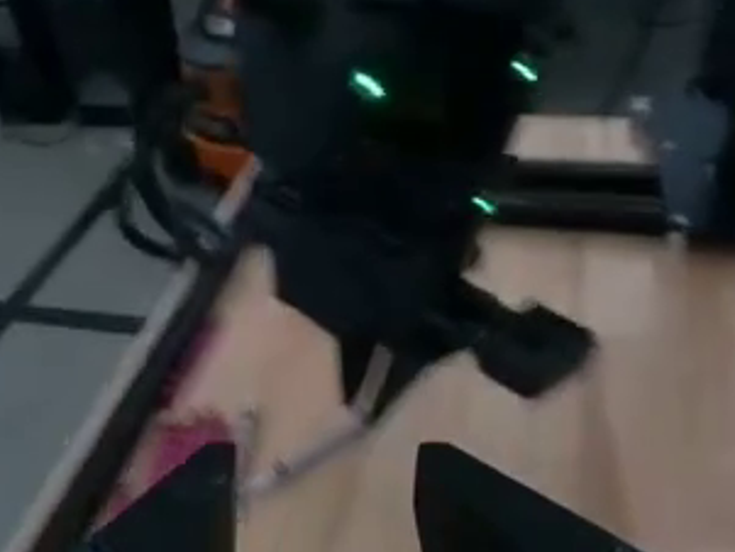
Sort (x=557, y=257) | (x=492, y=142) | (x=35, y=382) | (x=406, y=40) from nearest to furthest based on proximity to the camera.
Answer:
(x=406, y=40) < (x=492, y=142) < (x=557, y=257) < (x=35, y=382)

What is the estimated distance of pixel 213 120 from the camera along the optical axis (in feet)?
7.16

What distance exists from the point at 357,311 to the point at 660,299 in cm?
29.3

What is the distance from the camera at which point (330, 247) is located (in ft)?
1.04

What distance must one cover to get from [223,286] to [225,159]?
167.3 centimetres

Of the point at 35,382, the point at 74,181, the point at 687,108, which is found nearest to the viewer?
the point at 687,108

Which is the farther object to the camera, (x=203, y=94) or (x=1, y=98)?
(x=1, y=98)

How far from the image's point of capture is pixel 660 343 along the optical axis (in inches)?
20.11

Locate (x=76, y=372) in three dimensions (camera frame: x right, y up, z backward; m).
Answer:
(-0.673, -0.221, -1.752)

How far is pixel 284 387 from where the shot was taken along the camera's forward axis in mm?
489

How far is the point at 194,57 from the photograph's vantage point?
213.2 centimetres

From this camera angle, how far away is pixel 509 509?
3.29 inches

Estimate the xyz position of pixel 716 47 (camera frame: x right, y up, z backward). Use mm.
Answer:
(213, 140, -531)

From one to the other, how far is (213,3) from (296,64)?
2012mm

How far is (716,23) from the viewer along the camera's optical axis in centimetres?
52.7

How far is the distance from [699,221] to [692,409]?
167mm

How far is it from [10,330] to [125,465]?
64.19 inches

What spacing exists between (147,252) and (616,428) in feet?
6.08

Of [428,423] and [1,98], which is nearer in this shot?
[428,423]

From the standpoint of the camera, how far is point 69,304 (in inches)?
77.49

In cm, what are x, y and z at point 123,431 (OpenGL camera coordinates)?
(-14.4, -9.1, -44.6)

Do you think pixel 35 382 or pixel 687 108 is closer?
pixel 687 108

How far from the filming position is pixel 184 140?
224.2 centimetres
